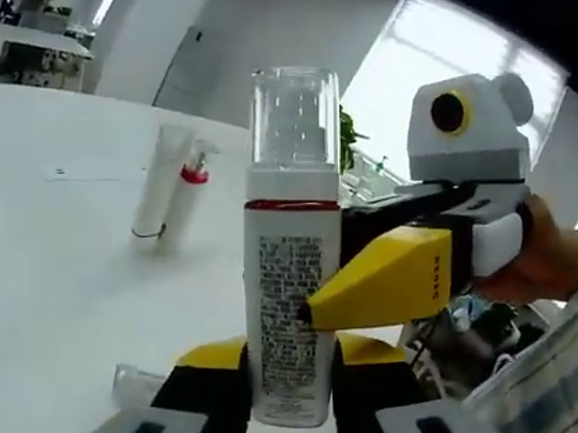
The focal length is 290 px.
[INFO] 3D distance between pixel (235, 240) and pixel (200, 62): 3.18 meters.
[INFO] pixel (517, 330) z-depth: 1.17 meters.
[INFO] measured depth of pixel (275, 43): 2.59 meters.
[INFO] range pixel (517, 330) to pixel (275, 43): 3.14 meters.
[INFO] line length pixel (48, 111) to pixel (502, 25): 3.15 meters.
